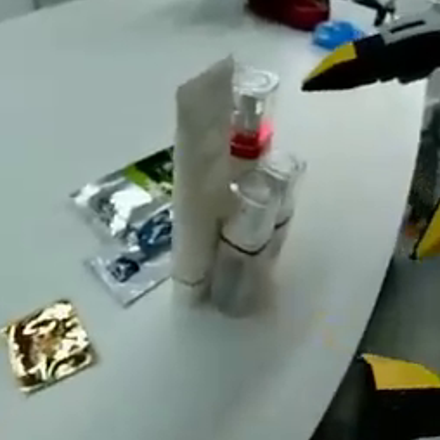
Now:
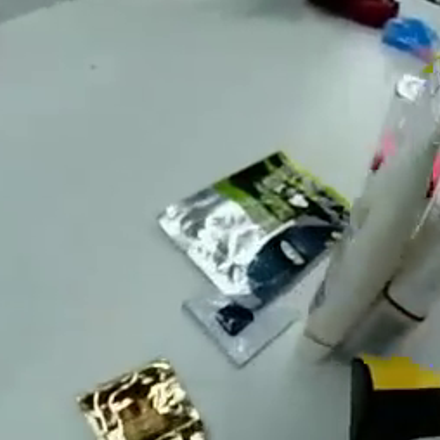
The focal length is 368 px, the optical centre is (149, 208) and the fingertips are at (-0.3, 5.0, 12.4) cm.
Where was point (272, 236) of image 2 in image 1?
[163, 208]
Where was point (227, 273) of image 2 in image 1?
[122, 236]
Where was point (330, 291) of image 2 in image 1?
[180, 237]
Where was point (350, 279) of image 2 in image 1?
[195, 226]
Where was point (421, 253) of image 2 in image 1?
[241, 198]
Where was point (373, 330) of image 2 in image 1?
[224, 267]
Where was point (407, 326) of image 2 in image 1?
[245, 260]
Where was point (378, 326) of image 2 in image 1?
[226, 264]
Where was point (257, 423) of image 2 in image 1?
[137, 349]
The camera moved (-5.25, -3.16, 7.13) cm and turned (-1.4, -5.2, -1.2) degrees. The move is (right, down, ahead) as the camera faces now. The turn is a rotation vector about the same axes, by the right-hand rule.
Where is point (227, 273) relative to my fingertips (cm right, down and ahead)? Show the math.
In image 1: (122, 236)
Lens distortion: small
Without the rotation = (122, 236) rotated by (1.4, 5.2, 1.2) degrees = (155, 227)
Parallax in x = 155 - 227 = -72 px
Pixels from centre = 155 - 149 = 6 px
Depth = (focal length * move right - pixels from centre * move ahead) / parallax = (368 * (-5.25) - 6 * 7.13) / (-72) = (-1932 - 42.78) / (-72) = -1974.78 / (-72) = 27.4 cm
Right of the camera ≈ 6.0 cm
Down from the camera ≈ 4.9 cm
From the fingertips = (right, down, depth) - fingertips = (6.0, 4.9, 27.4) - (-0.3, 5.0, 12.4) = (6.3, -0.1, 15.0) cm
Between the fingers? no
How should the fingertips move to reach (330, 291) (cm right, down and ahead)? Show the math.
In image 1: (180, 237)
Lens distortion: too large to triangulate
Estimated depth ≈ 16.3 cm
Right of the camera ≈ 8.9 cm
Down from the camera ≈ 4.1 cm
From the fingertips = (right, down, depth) - fingertips = (8.9, 4.1, 16.3) - (-0.3, 5.0, 12.4) = (9.2, -0.9, 3.9) cm
Between the fingers? no
